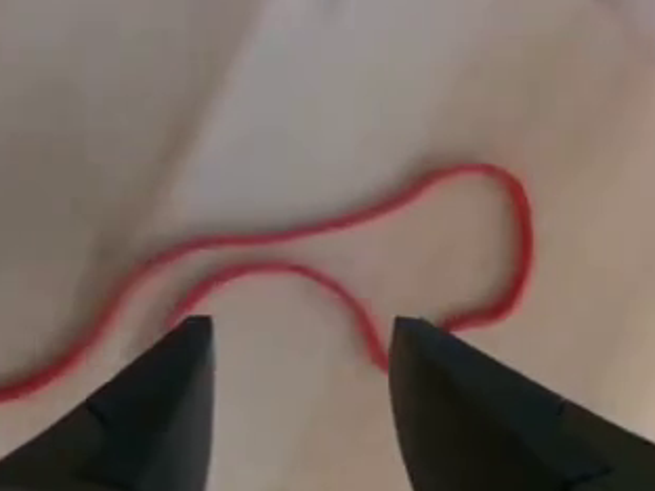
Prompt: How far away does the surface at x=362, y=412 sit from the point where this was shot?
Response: around 5.8 in

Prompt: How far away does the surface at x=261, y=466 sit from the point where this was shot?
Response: around 5.5 in

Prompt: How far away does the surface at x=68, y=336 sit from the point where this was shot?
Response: around 4.8 in

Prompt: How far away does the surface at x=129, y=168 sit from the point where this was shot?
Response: around 4.8 in

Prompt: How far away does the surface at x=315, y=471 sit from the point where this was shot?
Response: around 5.7 in

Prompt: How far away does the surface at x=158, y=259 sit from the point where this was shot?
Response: around 5.0 in

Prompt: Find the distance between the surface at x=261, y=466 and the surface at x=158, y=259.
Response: around 1.9 in

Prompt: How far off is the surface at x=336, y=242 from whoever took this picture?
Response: around 5.5 in

